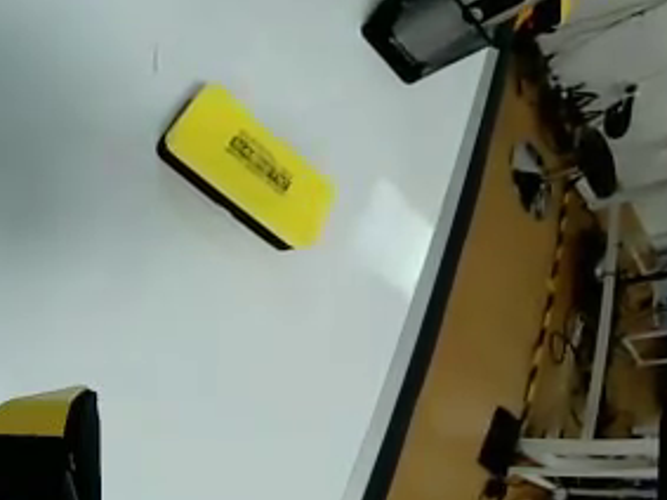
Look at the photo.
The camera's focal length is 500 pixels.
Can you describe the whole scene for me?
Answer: A white tabletop with a dark edge fills most of the tilted view, with a yellow and black block lying on it and parts of gripper-like equipment at the edges. Beyond the table is a brown floor with yellow and black striped tape, a chair, and some white-framed furniture with cables around it.
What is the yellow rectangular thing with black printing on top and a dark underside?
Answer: It looks like a whiteboard eraser.
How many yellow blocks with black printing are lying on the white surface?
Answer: Just one.
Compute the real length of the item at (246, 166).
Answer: 11.6 cm.
